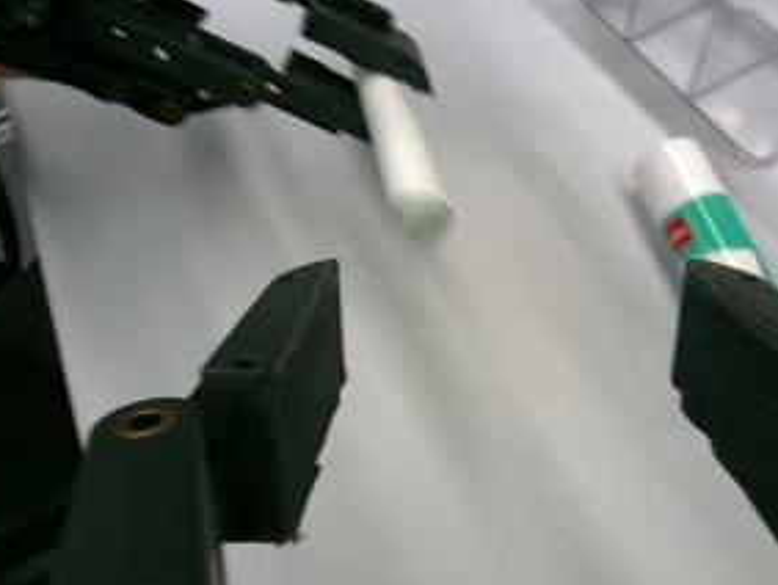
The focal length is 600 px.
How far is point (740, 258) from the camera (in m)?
0.190
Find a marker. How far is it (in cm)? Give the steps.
Location: (420, 202)
Opposite edges: (379, 160), (423, 143)
Size in pixels = √((423 − 379)² + (160 − 143)²) = 47 px
Physical size ≈ 1.3 cm
Depth = focal length × physical size ÷ size in pixels = 600 × 1.3 ÷ 47 = 16.6 cm
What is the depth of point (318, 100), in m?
0.177
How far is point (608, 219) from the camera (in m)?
0.230
